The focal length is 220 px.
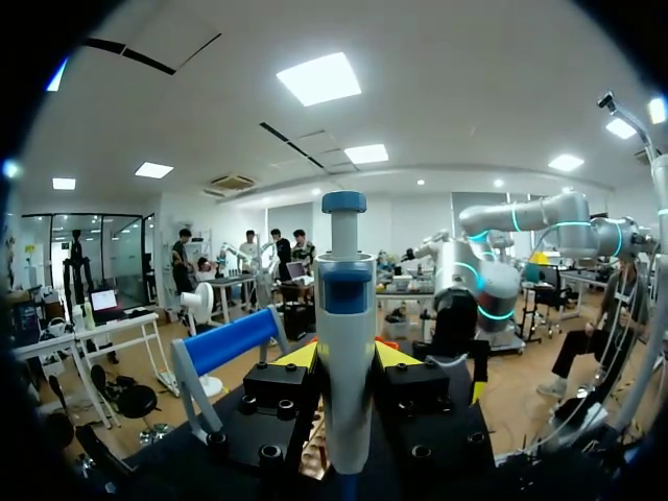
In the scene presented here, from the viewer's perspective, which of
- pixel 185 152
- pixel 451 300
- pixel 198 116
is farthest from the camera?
pixel 185 152

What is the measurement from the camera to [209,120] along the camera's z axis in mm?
1709

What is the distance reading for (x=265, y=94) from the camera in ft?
5.031

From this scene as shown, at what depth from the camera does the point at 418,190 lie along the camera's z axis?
4.916m

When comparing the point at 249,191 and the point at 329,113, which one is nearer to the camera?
the point at 329,113

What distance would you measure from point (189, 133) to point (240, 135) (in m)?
0.674

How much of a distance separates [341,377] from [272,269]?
11.303 ft

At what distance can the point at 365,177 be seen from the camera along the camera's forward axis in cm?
408.1

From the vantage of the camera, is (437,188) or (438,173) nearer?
(438,173)

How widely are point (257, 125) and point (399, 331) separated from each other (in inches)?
119.09

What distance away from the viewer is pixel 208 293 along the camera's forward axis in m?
1.477

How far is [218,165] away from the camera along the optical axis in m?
2.916

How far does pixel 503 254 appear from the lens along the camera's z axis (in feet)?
6.658

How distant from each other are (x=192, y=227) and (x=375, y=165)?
4.076 metres

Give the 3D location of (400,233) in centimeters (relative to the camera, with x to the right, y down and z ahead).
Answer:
(134.9, -68.5, 524.1)

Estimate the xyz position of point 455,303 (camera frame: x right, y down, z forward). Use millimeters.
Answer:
(173, 65, 313)

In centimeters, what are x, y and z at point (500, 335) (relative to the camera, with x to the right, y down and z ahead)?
(162.3, 77.2, 180.1)

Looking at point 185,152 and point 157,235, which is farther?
point 157,235

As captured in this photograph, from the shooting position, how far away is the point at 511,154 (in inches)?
99.95

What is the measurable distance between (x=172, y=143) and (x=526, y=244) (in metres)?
7.442

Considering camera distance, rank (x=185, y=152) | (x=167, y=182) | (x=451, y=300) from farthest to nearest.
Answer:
(x=167, y=182) → (x=185, y=152) → (x=451, y=300)

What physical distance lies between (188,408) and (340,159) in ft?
11.977

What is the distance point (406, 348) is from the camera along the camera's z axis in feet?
2.717
